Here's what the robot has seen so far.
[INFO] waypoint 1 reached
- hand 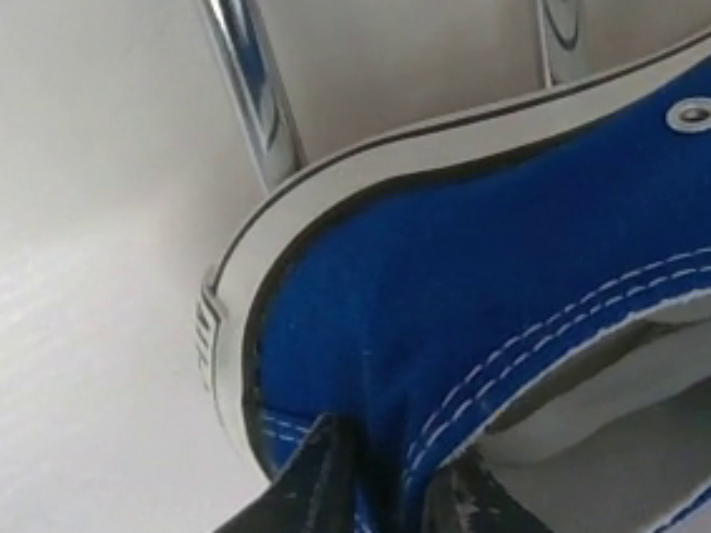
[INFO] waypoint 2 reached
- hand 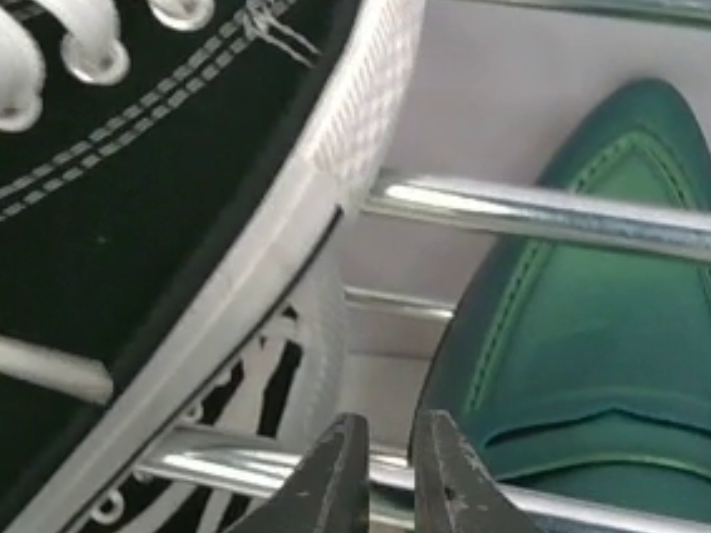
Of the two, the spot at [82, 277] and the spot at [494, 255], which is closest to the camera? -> The spot at [82, 277] is nearer the lens.
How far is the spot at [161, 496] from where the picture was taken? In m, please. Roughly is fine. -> Maybe 0.25 meters.
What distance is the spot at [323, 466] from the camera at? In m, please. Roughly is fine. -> 0.11 meters or so.
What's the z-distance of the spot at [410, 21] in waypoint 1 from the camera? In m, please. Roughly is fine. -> Depth: 0.19 meters.
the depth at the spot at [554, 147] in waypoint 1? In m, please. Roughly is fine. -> Around 0.15 meters.
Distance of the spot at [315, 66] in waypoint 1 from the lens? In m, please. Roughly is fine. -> Approximately 0.19 meters.
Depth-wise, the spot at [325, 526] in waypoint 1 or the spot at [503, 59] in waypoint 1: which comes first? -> The spot at [325, 526] in waypoint 1 is closer.
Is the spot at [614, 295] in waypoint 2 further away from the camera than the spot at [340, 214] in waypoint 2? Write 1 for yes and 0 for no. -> 1
